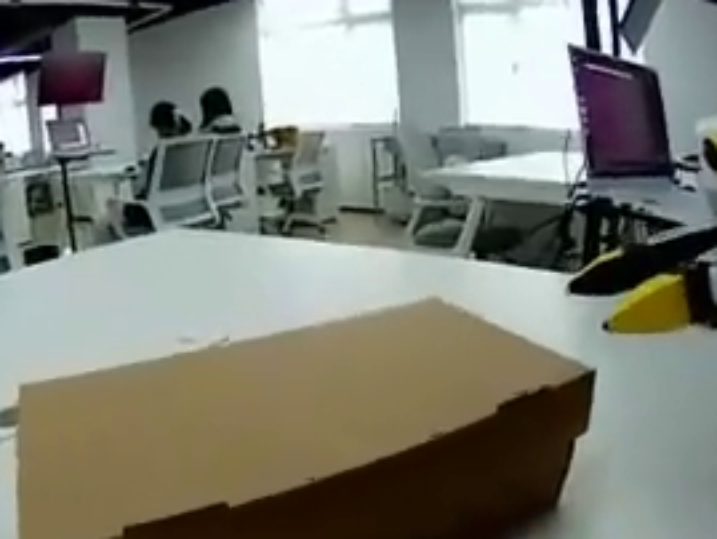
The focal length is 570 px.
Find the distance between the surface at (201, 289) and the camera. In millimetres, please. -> 744
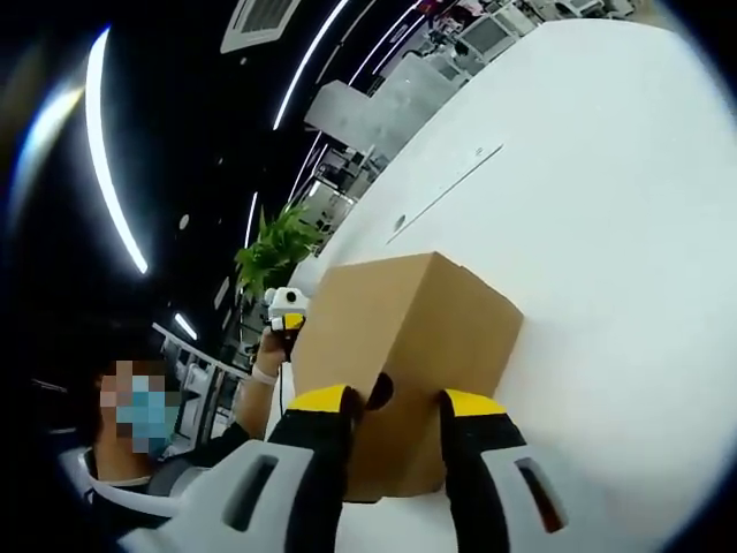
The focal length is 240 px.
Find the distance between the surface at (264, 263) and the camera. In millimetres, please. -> 693
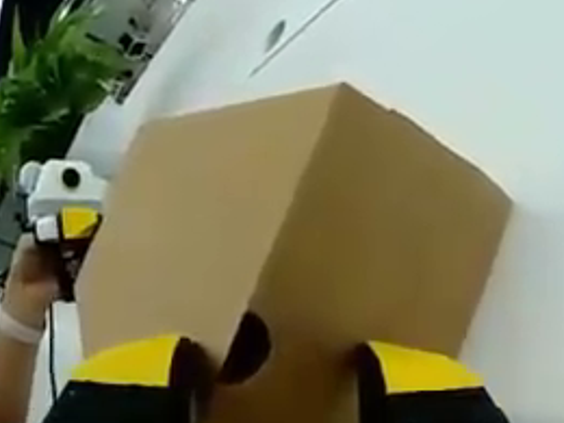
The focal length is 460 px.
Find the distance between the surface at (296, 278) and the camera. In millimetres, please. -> 112
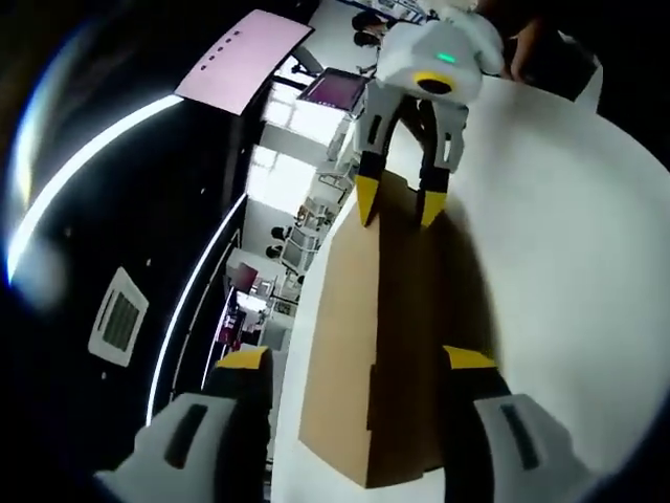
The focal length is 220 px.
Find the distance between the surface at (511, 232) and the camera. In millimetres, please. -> 150
